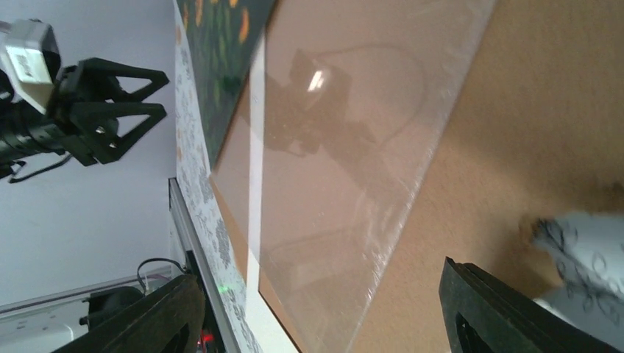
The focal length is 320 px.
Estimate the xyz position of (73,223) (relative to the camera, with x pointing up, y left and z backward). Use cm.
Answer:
(-9.0, 49.5, -64.4)

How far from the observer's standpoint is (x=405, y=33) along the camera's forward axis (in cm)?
11.4

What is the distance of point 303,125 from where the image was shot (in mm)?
182

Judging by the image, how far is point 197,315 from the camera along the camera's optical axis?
90 mm

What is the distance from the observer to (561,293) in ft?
0.271

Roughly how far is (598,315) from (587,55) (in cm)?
6.3

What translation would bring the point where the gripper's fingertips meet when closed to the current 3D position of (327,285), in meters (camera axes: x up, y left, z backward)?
(-0.027, -0.006, -0.084)

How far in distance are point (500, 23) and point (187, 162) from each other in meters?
0.498

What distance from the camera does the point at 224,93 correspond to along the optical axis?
0.292 meters

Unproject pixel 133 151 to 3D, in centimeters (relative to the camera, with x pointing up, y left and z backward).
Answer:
(5.5, 36.0, -62.9)

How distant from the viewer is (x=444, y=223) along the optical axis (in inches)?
4.31

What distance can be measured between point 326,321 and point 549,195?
0.141 meters

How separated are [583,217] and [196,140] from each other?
434 mm

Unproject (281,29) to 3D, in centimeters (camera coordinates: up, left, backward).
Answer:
(9.1, 1.9, -19.1)

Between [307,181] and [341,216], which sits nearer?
[341,216]

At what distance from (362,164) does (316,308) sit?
0.102m

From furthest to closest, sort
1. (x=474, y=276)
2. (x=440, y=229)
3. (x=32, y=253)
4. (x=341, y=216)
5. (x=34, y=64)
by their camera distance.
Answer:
(x=32, y=253) > (x=34, y=64) > (x=341, y=216) > (x=440, y=229) > (x=474, y=276)

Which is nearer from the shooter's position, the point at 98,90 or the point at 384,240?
the point at 384,240

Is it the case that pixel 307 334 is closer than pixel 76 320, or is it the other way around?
pixel 307 334

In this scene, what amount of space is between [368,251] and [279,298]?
121 mm

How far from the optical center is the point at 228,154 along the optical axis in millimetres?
308

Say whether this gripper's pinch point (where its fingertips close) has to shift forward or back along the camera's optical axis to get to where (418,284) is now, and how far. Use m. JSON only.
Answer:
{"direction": "forward", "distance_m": 0.027}

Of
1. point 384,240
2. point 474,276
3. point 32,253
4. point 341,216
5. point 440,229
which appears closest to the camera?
point 474,276

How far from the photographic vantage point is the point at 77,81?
0.321 meters

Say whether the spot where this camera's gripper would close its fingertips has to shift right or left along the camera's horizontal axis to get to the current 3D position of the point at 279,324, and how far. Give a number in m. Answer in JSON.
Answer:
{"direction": "left", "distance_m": 0.028}

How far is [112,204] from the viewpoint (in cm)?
66.6

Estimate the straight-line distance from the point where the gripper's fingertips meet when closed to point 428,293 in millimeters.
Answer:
49
